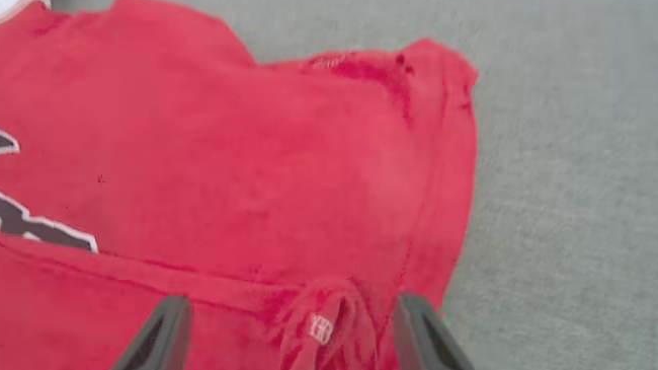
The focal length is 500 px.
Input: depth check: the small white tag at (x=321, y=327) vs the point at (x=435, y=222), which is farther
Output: That would be the point at (x=435, y=222).
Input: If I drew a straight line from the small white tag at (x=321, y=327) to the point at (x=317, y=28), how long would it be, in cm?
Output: Somewhere around 20.3 cm.
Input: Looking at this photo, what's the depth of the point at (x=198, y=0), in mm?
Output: I'd say 332 mm.
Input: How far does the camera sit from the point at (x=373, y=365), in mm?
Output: Somewhere near 167 mm.
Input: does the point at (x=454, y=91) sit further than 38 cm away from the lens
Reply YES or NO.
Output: NO
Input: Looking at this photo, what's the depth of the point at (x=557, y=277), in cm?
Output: Close to 20.1 cm.
